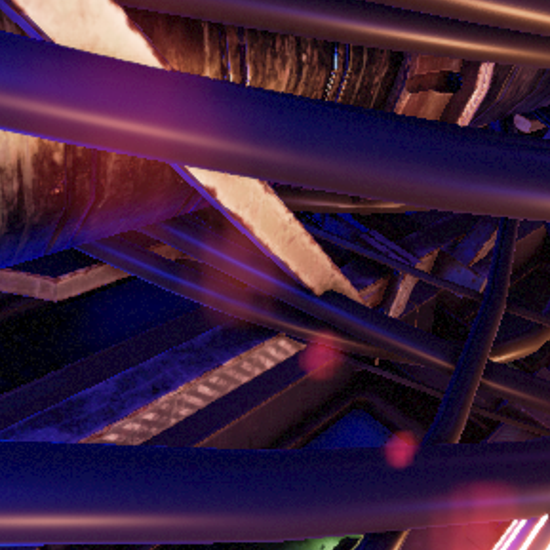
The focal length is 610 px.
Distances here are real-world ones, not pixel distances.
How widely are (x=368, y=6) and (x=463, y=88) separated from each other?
1.10 m

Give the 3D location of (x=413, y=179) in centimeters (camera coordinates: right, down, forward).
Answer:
(24, -15, 108)

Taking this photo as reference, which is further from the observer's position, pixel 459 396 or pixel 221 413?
pixel 221 413

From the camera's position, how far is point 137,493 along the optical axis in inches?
44.5

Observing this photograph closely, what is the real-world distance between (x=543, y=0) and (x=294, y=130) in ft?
3.16

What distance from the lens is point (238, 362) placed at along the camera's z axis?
2.56 metres

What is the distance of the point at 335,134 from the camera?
1047 millimetres

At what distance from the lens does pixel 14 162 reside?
161cm

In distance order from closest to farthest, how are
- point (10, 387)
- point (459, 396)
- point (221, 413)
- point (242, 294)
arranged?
point (459, 396), point (242, 294), point (221, 413), point (10, 387)

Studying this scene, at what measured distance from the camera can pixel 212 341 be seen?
259 centimetres

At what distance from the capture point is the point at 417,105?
107 inches

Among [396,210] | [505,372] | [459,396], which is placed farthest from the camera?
[396,210]

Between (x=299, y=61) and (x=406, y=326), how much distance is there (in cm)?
93

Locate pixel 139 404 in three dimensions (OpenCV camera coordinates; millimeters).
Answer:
(-477, 481, 2244)

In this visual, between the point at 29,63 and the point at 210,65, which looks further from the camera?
the point at 210,65

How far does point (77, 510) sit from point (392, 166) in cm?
83

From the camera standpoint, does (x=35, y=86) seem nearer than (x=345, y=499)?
Yes

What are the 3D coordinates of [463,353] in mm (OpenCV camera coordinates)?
(644, 266, 1999)

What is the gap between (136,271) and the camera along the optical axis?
2757 mm

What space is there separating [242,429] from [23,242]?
12.3ft

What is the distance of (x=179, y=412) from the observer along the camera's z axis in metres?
2.42

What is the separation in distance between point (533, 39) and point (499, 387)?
3.77 ft

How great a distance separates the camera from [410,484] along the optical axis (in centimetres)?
124
